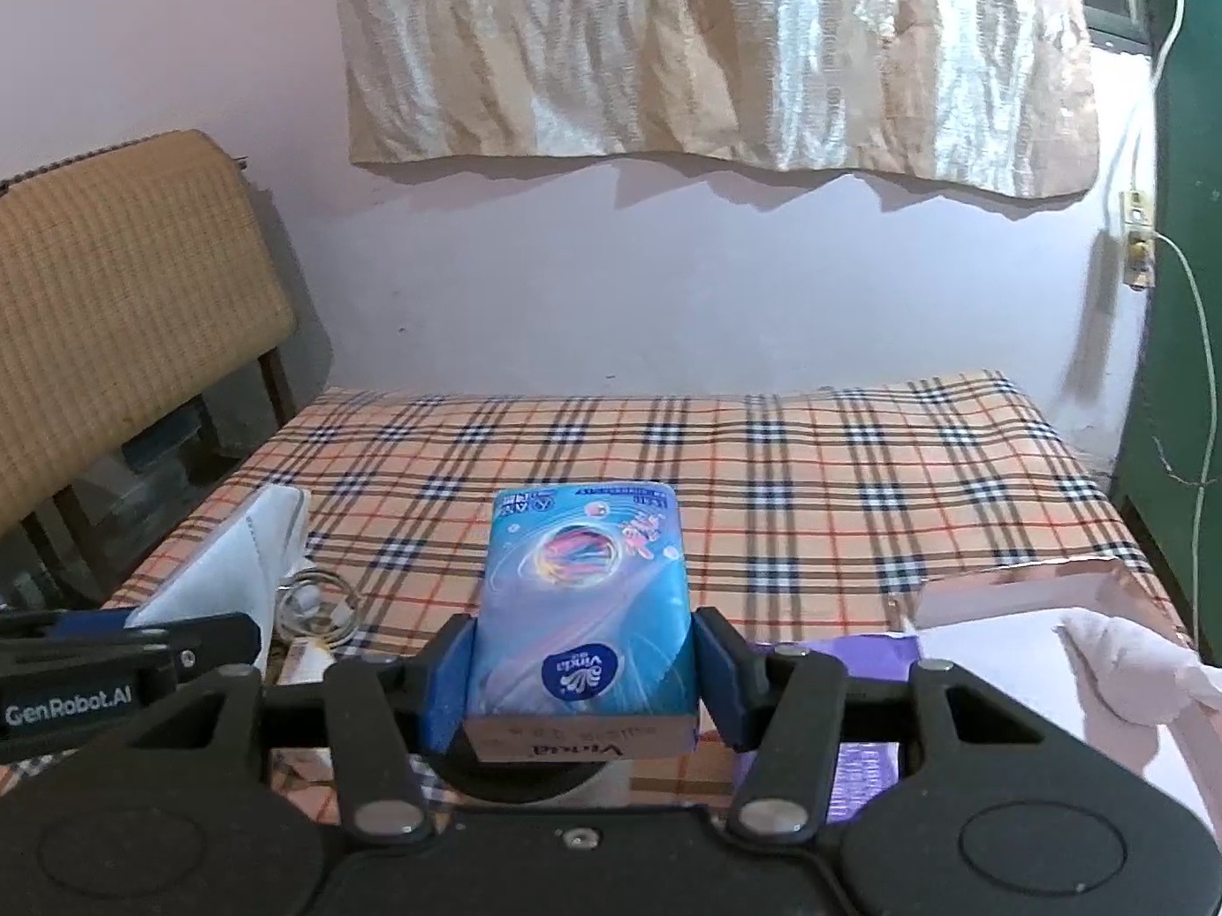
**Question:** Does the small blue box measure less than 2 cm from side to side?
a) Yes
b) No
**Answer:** b)

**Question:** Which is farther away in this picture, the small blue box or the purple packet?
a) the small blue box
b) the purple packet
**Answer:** b)

